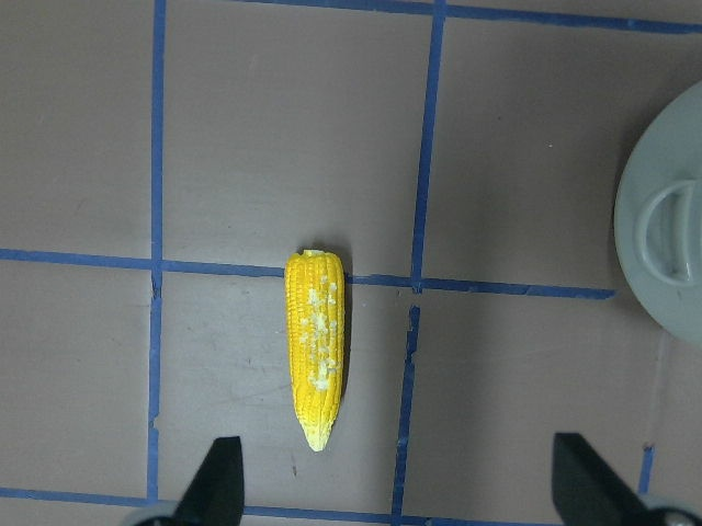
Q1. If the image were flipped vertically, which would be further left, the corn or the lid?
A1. the corn

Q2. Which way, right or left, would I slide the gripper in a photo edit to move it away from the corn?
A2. right

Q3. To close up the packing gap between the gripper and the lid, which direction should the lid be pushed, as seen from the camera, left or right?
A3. left

